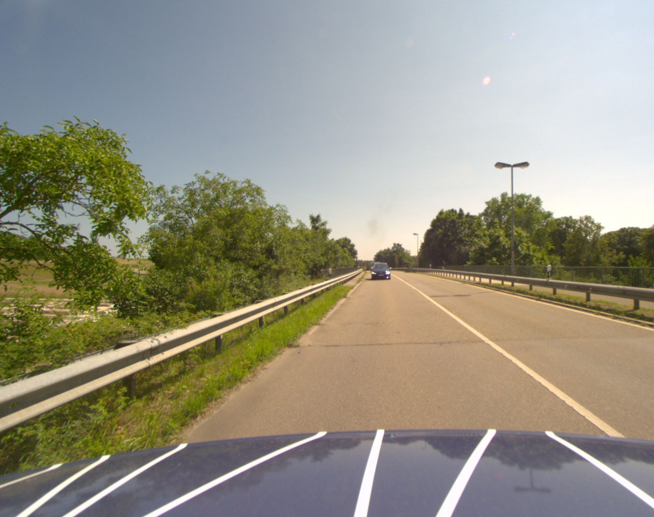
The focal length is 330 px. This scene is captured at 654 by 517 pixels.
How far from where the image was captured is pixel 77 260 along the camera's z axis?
19.2ft

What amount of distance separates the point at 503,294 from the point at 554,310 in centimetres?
350

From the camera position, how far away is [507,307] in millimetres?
8541

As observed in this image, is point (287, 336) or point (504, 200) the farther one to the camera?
point (504, 200)

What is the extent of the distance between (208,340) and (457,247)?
53.7m

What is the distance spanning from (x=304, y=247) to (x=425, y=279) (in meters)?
8.75

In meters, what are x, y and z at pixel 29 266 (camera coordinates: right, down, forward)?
(-4.31, 0.13, 5.71)

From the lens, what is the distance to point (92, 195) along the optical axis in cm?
478

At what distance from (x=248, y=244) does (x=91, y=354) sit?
1314 centimetres

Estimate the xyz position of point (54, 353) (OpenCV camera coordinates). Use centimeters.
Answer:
(-238, 86, 339)

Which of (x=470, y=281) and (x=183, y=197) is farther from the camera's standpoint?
(x=183, y=197)

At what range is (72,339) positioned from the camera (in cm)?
360

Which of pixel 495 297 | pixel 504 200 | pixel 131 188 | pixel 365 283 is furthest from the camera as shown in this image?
pixel 504 200

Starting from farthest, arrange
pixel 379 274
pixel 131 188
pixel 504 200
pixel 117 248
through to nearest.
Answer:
pixel 504 200 > pixel 379 274 > pixel 131 188 > pixel 117 248

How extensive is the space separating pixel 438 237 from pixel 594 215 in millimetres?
35355

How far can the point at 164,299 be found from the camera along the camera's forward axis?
13.0 meters

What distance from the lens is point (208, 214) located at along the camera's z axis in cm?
2007

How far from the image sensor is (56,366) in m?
3.65

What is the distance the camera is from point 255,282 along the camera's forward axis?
15666 mm

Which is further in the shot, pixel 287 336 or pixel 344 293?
pixel 344 293

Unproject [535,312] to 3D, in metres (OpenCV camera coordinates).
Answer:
(5.40, 1.38, 7.70)

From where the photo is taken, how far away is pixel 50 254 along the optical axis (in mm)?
5538

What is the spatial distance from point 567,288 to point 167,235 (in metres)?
17.1
